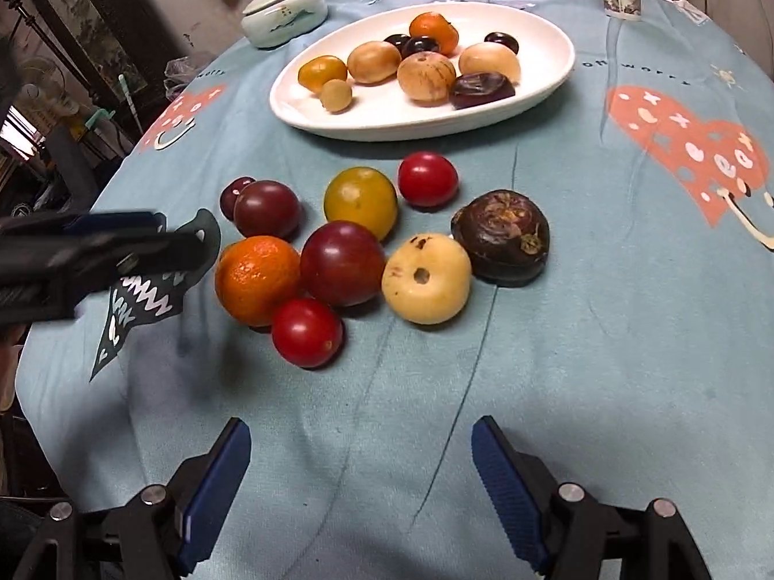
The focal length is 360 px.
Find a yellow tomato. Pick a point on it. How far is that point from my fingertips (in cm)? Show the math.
Where the fingertips would meet: pixel (366, 427), depth ≈ 12.9 cm
Yellow tomato: pixel (360, 200), depth ≈ 16.2 cm
Forward = object depth - fingertip depth = 16.2 - 12.9 = 3.3 cm
Right of the fingertips ≈ -0.3 cm
Down from the fingertips ≈ -9.8 cm
Total distance = √(forward² + right² + down²) = √(3.3² + (-0.3)² + (-9.8)²) = 10.3 cm
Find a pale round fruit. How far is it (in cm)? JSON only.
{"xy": [425, 277], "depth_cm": 13.6}
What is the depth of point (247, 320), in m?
0.164
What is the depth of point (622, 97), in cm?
16.8
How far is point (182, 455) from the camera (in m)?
0.170
